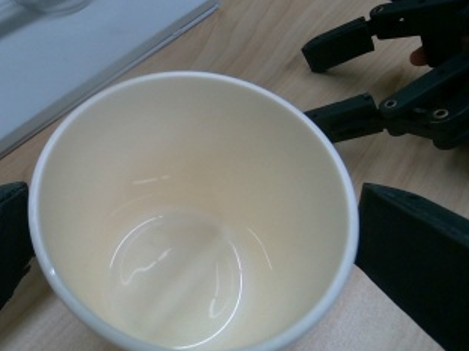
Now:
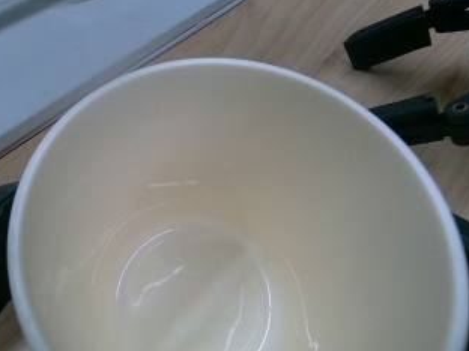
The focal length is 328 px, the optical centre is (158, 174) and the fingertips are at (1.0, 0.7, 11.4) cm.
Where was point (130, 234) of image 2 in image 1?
[119, 221]
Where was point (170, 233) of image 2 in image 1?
[154, 220]
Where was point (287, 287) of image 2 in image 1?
[255, 259]
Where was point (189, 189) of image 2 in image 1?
[169, 182]
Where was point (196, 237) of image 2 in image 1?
[176, 222]
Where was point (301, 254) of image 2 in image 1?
[264, 230]
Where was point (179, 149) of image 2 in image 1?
[158, 145]
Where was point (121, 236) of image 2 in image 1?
[111, 222]
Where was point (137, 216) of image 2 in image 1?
[125, 205]
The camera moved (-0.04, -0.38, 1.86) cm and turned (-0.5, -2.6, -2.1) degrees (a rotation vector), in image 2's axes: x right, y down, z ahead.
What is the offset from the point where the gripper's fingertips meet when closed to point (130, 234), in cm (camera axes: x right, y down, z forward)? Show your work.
Same point in image 1: (119, 221)
Lens distortion: small
With the camera's turn undone = (119, 221) rotated by (0.5, 2.6, 2.1) degrees = (132, 217)
Shift in y = 217 − 234 = -17 px
Pixels from centre = 217 − 174 = 43 px
Depth = (focal length × move down − pixels from centre × move ahead) ÷ shift = (328 × (-0.38) − 43 × 1.86) ÷ (-17) = (-124.64 − 79.98) ÷ (-17) = -204.62 ÷ (-17) = 12.0 cm
Right of the camera = (x − centre x) × depth ÷ focal length = (130 − 158) × 12.0 ÷ 328 = -1.0 cm
Down from the camera = (y − centre y) × depth ÷ focal length = (234 − 174) × 12.0 ÷ 328 = 2.2 cm
From the fingertips = (right, down, depth) − fingertips = (-1.0, 2.2, 12.0) − (1.0, 0.7, 11.4) = (-2.0, 1.5, 0.6) cm
Between the fingers? maybe
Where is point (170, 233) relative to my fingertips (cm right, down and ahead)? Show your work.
Same point in image 1: (154, 220)
Lens distortion: small
With the camera's turn undone = (154, 220) rotated by (0.5, 2.6, 2.1) degrees = (167, 217)
Shift in y = 217 − 233 = -16 px
Pixels from centre = 217 − 174 = 43 px
Depth = (focal length × move down − pixels from centre × move ahead) ÷ shift = (328 × (-0.38) − 43 × 1.86) ÷ (-16) = (-124.64 − 79.98) ÷ (-16) = -204.62 ÷ (-16) = 12.8 cm
Right of the camera = (x − centre x) × depth ÷ focal length = (170 − 158) × 12.8 ÷ 328 = 0.5 cm
Down from the camera = (y − centre y) × depth ÷ focal length = (233 − 174) × 12.8 ÷ 328 = 2.3 cm
From the fingertips = (right, down, depth) − fingertips = (0.5, 2.3, 12.8) − (1.0, 0.7, 11.4) = (-0.5, 1.6, 1.4) cm
Between the fingers? no
